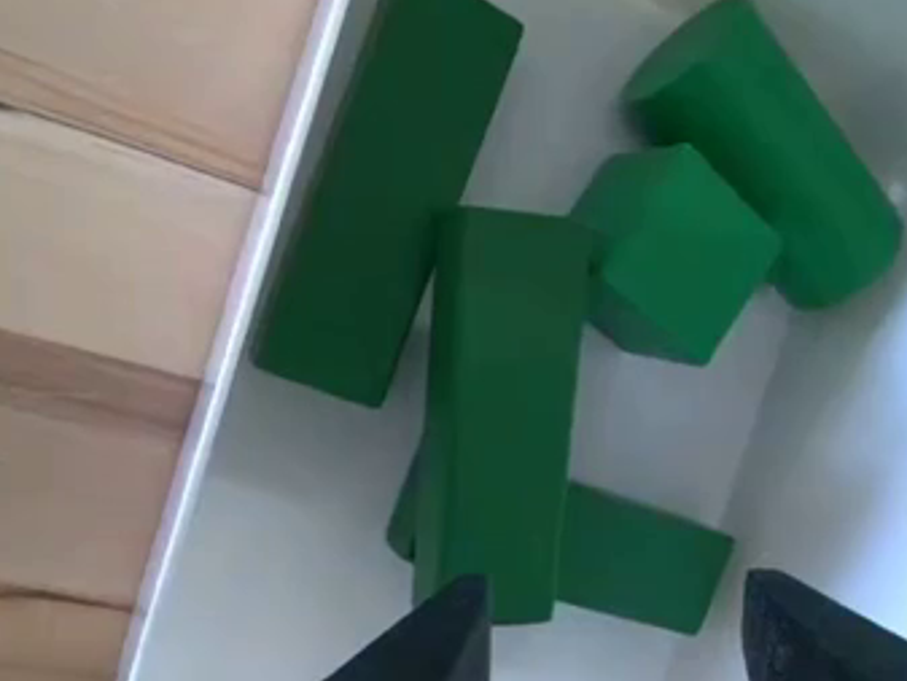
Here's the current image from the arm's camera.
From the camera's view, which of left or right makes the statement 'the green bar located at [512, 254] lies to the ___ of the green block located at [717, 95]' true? left
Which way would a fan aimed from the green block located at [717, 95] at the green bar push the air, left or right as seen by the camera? left
